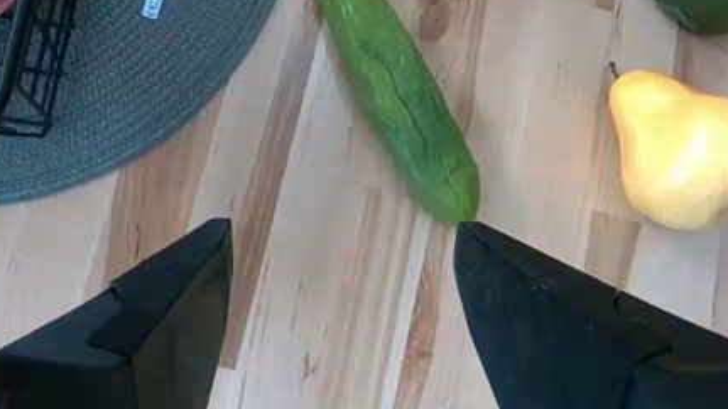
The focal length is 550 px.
Operator: Would the left-right distance between the cucumber and the yellow pear start shrinking if the cucumber rolled toward the left of the picture? Return JSON.
Robot: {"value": "no"}
Operator: Going to the yellow pear and then back again, does the gripper move leftward first, in the camera's view? Return JSON.
Robot: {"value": "no"}
Operator: Compared with the yellow pear, does the cucumber have more room between it and the photo's bottom edge? Return JSON.
Robot: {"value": "yes"}
